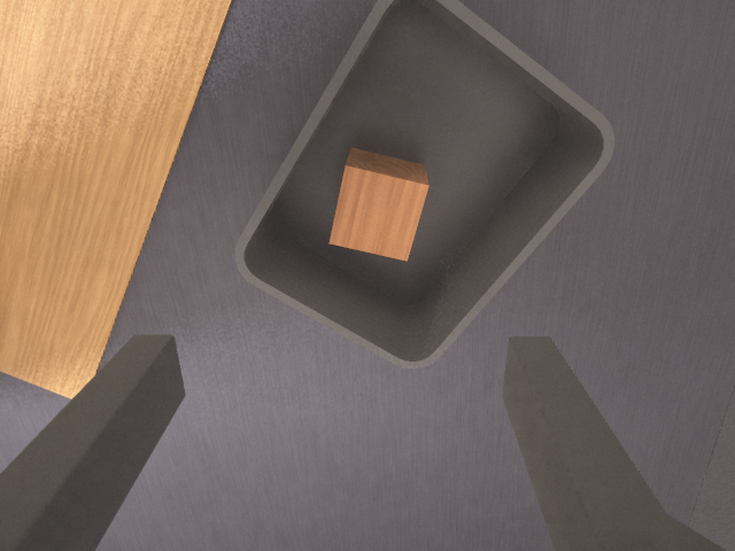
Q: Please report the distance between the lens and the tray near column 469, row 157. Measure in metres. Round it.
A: 0.21 m
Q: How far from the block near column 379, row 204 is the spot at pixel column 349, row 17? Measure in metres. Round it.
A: 0.07 m
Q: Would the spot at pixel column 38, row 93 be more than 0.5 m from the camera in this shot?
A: no
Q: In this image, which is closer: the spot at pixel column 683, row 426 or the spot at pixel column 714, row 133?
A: the spot at pixel column 714, row 133
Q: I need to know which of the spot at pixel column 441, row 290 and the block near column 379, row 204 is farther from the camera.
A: the spot at pixel column 441, row 290
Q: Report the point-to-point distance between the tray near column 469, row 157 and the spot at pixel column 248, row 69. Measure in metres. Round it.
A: 0.10 m
